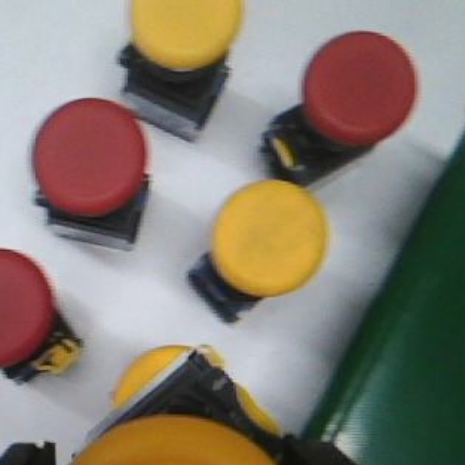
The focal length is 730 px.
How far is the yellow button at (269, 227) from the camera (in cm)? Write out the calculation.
Physical span ~ 3.7 cm
Opposite edges: (269, 180), (269, 296)
Apparent span = 296 - 180 = 116 px
Distance = focal length * physical span / apparent span = 730 * 3.7 / 116 = 23.3 cm
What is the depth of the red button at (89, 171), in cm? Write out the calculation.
Physical span ~ 3.7 cm
Opposite edges: (89, 98), (89, 214)
Apparent span = 214 - 98 = 116 px
Distance = focal length * physical span / apparent span = 730 * 3.7 / 116 = 23.3 cm
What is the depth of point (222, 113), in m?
0.312
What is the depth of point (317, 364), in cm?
30.3
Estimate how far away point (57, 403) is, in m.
0.299
